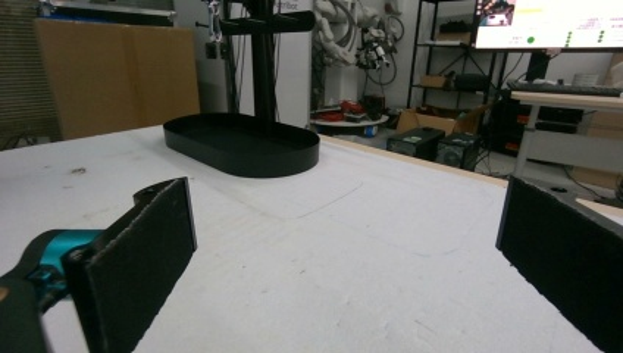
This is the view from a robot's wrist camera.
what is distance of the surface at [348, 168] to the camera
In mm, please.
It's roughly 435 mm from the lens.
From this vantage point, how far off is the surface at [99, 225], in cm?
Estimated at 29.0 cm.
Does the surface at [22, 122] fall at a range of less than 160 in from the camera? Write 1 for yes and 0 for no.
1
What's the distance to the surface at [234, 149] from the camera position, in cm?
Estimated at 49.8 cm.
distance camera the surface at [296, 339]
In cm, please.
18.1 cm from the camera.
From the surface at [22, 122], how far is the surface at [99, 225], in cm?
That's roughly 281.6 cm.
